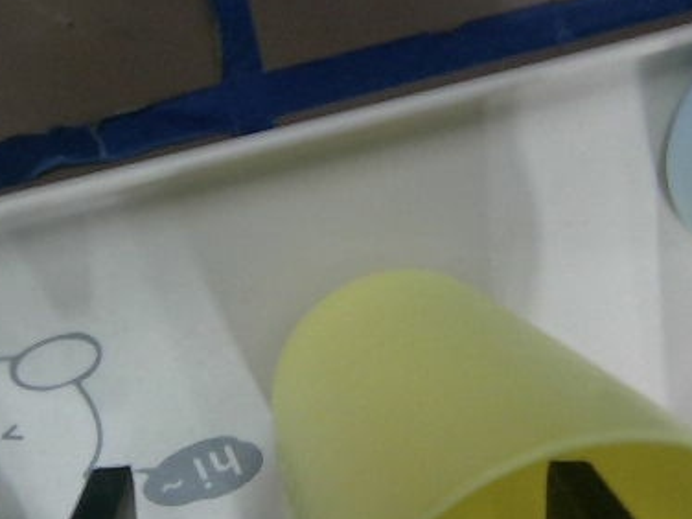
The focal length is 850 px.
distance camera to the point at (343, 424): 156 mm.
the point at (683, 85) z-depth: 200 mm.
the point at (249, 455) distance to camera: 205 mm.
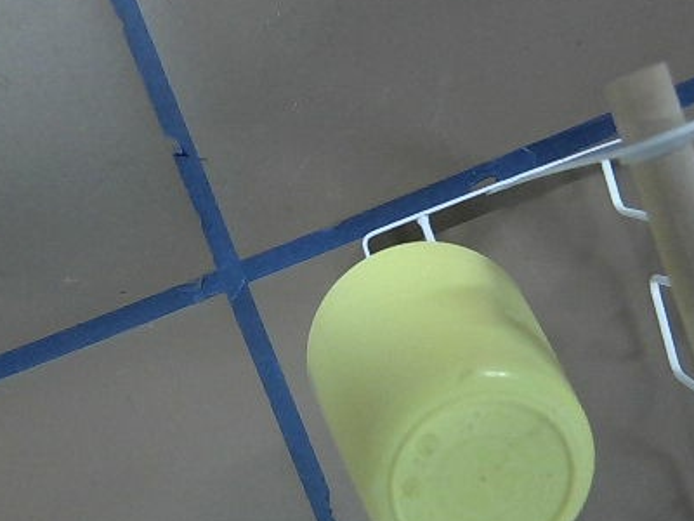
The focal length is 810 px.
distance camera to the point at (531, 382): 187 mm.
the point at (172, 96) z-depth: 345 mm.
the point at (410, 108) distance to camera: 345 mm.
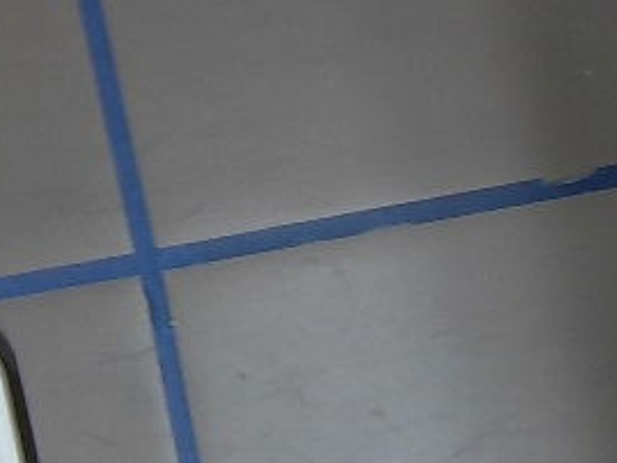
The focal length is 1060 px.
distance camera to the point at (125, 76): 481 mm.
the point at (33, 140) z-depth: 490 mm.
the point at (345, 200) distance to camera: 471 mm.
